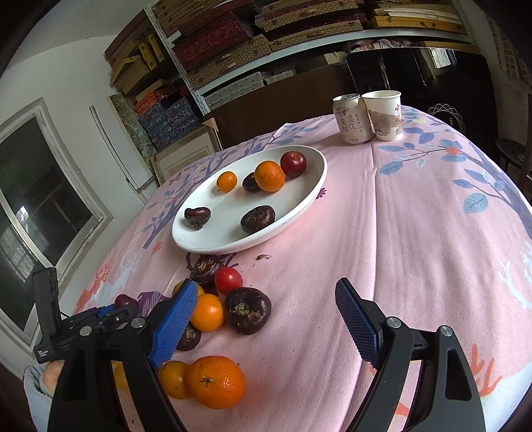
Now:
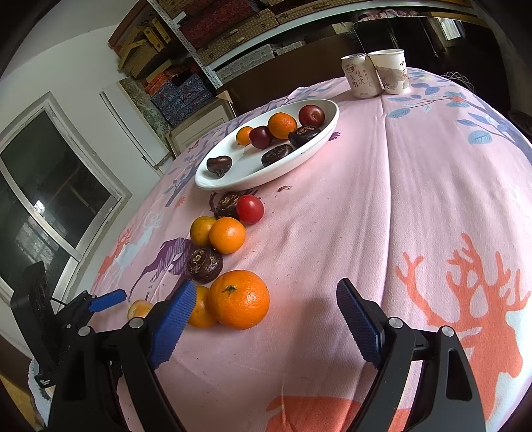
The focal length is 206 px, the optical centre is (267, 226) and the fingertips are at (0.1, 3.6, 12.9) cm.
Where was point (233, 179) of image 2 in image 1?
[209, 245]
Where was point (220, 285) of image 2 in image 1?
[198, 373]
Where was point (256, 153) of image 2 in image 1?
[237, 205]
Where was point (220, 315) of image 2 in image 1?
[199, 398]
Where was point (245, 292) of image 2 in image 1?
[221, 384]
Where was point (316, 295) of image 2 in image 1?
[290, 384]
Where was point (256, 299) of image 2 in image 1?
[232, 389]
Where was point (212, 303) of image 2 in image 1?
[191, 385]
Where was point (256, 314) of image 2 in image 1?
[232, 400]
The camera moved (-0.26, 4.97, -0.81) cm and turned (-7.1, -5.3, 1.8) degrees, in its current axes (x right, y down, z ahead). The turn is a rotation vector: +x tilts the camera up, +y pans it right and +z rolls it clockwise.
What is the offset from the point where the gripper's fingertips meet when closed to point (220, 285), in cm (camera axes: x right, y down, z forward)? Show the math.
Same point in image 1: (198, 373)
Lens distortion: too large to triangulate
Depth: about 13.4 cm
Right of the camera: about -3.2 cm
Down from the camera: about 4.0 cm
Offset = (right, down, depth) - fingertips = (-3.2, 4.0, 13.4) - (0.1, 3.6, 12.9) = (-3.3, 0.4, 0.5) cm
Would closing now pinch that exact spot? maybe
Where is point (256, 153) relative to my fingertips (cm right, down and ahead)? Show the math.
Same point in image 1: (237, 205)
Lens distortion: too large to triangulate
Depth: about 33.3 cm
Right of the camera: about -1.9 cm
Down from the camera: about -12.5 cm
Offset = (right, down, depth) - fingertips = (-1.9, -12.5, 33.3) - (0.1, 3.6, 12.9) = (-2.0, -16.1, 20.4) cm
Would closing now pinch that exact spot? no
